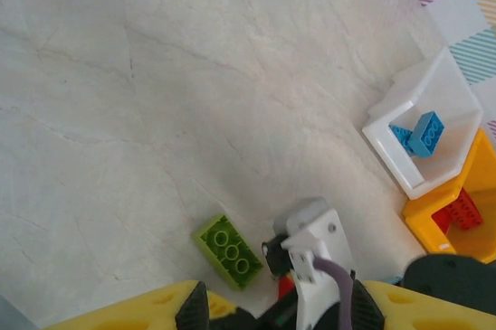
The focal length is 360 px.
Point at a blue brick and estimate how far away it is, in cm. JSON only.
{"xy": [424, 139], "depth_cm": 46.8}
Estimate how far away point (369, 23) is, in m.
0.530
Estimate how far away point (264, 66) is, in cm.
40.0
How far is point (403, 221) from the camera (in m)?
0.488
